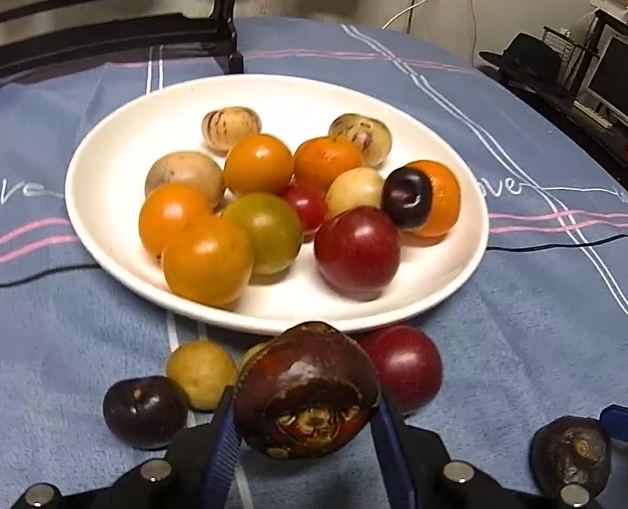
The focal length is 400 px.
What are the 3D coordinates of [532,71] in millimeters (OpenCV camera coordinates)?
(694, -605, 1048)

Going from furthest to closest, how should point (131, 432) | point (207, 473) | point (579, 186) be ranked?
point (579, 186)
point (131, 432)
point (207, 473)

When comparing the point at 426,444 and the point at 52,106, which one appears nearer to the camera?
the point at 426,444

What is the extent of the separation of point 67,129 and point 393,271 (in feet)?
0.91

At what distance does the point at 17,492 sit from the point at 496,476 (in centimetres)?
20.1

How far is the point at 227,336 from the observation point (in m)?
0.17

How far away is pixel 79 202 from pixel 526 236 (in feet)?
0.96

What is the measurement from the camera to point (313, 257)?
0.696ft

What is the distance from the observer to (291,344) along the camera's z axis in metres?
0.10

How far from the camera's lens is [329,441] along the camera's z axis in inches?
3.89

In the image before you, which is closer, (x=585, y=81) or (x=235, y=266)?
(x=235, y=266)

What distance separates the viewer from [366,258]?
175mm

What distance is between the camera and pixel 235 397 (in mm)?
100

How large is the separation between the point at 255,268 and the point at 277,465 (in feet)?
0.28

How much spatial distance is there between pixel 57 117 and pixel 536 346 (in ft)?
1.32

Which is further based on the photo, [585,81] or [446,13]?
[585,81]

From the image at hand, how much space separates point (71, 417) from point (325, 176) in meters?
0.18

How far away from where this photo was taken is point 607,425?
5.68 inches

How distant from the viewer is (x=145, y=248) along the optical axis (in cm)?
17.6

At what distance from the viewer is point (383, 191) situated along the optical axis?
0.20 metres

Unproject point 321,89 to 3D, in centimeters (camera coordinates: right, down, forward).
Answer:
(0.7, -14.1, 32.0)

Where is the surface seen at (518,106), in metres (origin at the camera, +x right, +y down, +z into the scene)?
(0.293, -0.220, 0.495)

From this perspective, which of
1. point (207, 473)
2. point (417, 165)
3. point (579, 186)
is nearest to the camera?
point (207, 473)
